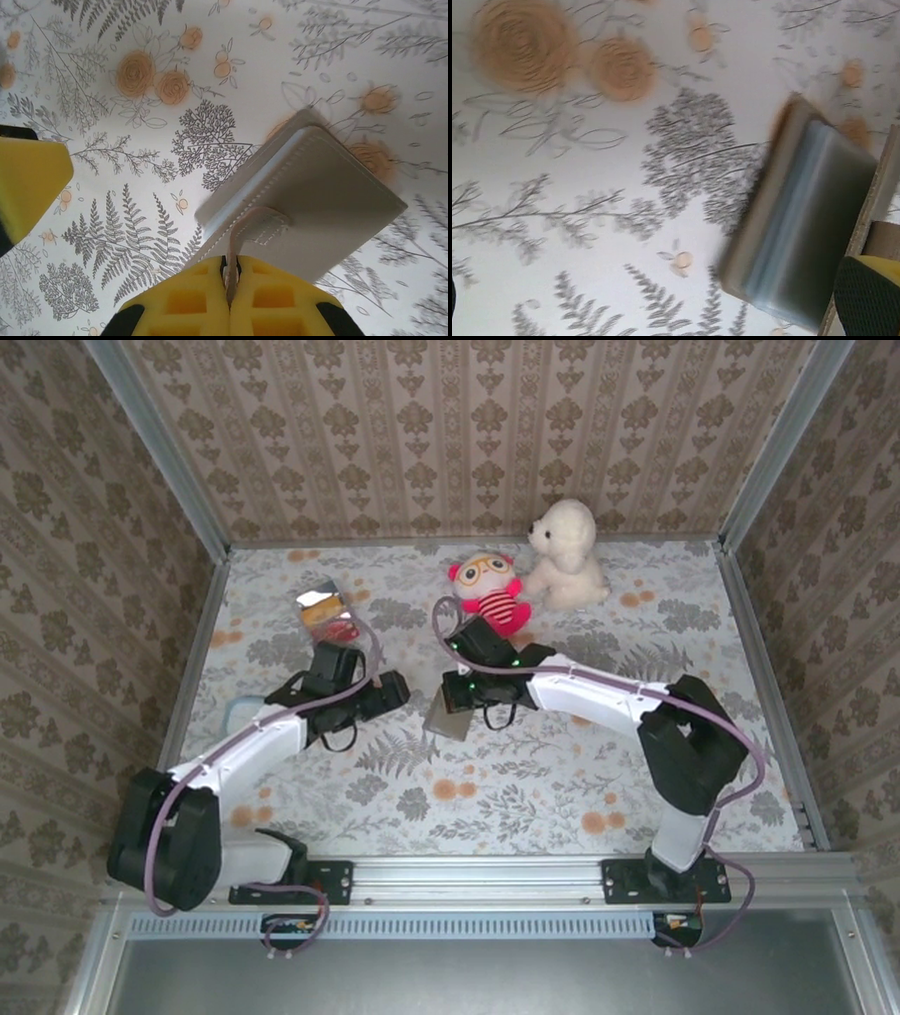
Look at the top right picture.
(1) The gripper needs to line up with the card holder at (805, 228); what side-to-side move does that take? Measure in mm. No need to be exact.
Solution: 80mm to the right.
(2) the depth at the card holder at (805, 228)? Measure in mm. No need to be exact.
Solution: ~188mm.
